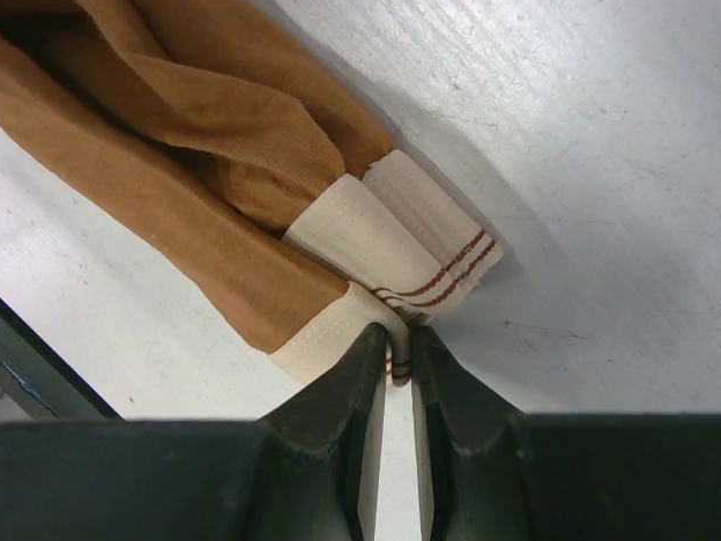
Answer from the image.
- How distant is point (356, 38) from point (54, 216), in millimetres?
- 190 mm
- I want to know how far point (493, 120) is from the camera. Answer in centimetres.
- 10.6 cm
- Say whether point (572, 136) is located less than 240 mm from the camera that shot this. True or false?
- true
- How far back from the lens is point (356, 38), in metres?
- 0.114 m
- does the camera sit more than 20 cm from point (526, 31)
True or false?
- false
